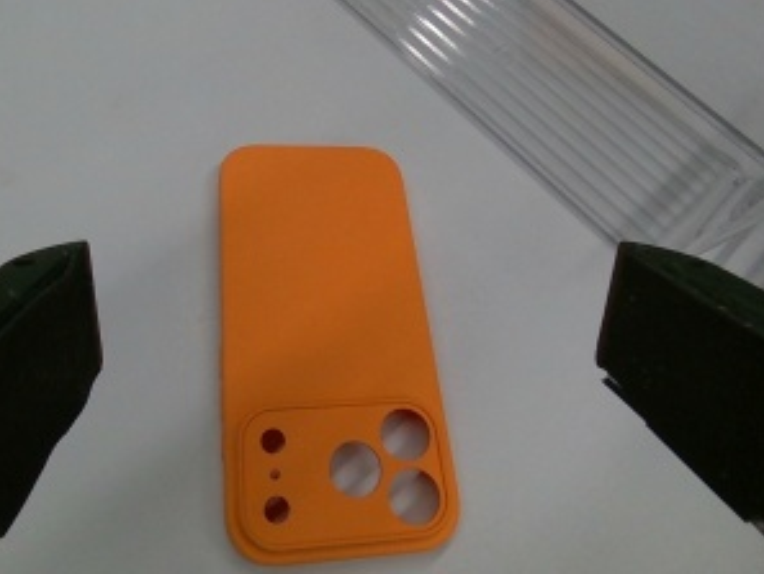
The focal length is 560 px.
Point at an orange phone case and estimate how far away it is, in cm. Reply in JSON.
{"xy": [327, 343], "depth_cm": 19.6}
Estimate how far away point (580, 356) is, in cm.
22.1
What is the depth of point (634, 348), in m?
0.083
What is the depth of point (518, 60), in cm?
28.5
